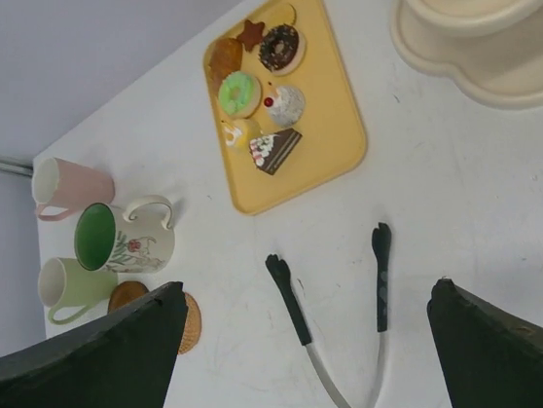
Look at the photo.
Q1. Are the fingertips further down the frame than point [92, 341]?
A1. No

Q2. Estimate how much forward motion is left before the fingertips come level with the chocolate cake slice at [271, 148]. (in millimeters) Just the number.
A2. 371

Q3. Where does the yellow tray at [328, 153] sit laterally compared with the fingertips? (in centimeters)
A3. right by 2.5

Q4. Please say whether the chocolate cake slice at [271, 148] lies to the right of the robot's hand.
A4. No

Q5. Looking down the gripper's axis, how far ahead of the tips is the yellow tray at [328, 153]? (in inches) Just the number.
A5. 14.2

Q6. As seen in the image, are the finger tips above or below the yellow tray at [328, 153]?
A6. Below

